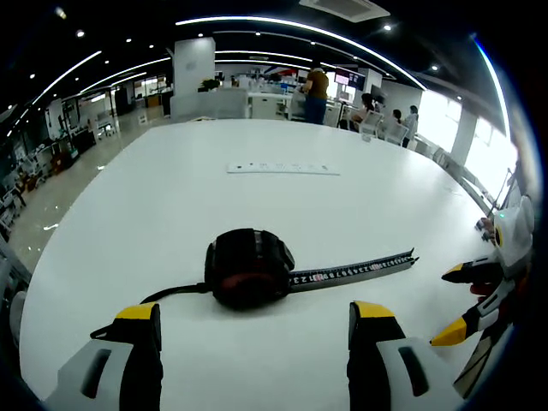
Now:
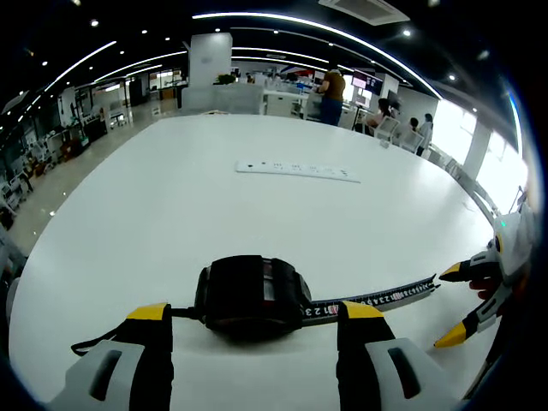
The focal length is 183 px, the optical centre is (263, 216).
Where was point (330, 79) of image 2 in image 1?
[314, 78]
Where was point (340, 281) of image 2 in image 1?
[322, 256]
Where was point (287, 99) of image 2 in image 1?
[271, 100]
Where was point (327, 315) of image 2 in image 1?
[312, 282]
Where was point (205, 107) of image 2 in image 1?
[192, 113]
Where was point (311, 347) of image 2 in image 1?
[300, 310]
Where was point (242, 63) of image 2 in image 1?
[226, 67]
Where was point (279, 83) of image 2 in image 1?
[263, 84]
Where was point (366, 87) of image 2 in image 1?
[349, 83]
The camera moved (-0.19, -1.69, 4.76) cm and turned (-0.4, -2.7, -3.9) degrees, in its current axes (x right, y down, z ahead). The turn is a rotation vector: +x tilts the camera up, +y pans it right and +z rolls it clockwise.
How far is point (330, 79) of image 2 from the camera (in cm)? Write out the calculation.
Match in image 1: (314, 78)
Lens distortion: too large to triangulate
Depth ≈ 204.8 cm
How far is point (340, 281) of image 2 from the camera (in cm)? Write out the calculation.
Match in image 1: (322, 256)
Lens distortion: too large to triangulate
Depth ≈ 20.2 cm
